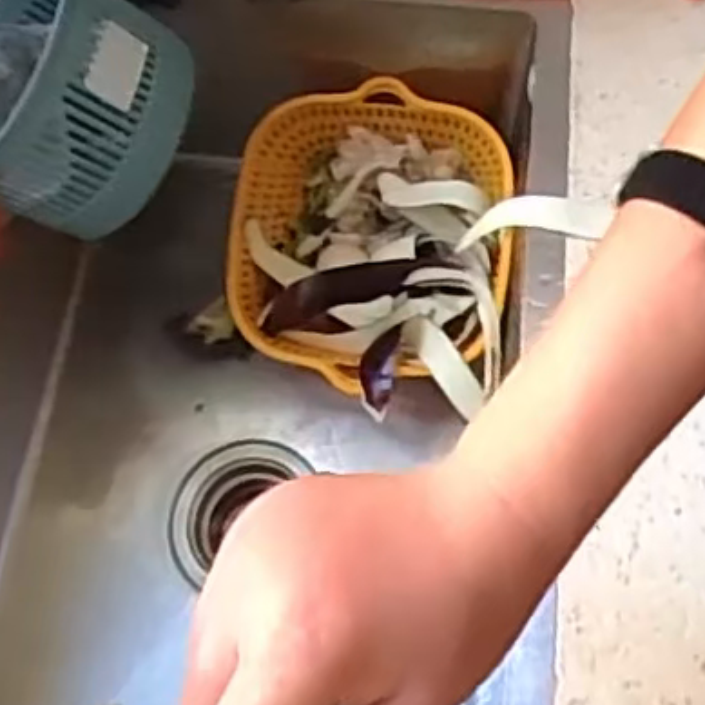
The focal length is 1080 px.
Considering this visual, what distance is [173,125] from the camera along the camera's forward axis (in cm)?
66.5

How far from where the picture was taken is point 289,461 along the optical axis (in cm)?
80.8

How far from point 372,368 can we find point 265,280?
0.104 metres

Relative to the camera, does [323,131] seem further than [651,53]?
Yes

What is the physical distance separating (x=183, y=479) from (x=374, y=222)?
23.3 cm

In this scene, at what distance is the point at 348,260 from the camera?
0.799m

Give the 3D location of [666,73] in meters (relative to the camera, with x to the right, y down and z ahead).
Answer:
(0.197, -0.175, 0.647)

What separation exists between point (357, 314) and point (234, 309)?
0.089 meters

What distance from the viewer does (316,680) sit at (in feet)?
1.034

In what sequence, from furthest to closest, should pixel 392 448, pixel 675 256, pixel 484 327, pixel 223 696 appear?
1. pixel 392 448
2. pixel 484 327
3. pixel 675 256
4. pixel 223 696

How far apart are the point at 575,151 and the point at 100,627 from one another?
18.24 inches

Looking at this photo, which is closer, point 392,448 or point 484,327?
point 484,327

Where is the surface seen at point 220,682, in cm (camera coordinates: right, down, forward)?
(-3.7, 9.3, 33.0)

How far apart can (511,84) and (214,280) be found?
38.0 cm

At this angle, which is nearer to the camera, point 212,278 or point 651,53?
point 651,53

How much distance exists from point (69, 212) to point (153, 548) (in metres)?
0.266

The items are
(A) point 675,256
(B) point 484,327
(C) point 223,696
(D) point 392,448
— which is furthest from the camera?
(D) point 392,448

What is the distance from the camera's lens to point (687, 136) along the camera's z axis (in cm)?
36.1

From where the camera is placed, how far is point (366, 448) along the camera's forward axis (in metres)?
0.820

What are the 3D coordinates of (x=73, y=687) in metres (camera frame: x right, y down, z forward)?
(-0.186, 0.222, 0.783)

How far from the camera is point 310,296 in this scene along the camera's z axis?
77.4 centimetres

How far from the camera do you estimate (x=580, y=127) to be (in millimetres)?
648

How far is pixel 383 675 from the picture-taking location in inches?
12.68
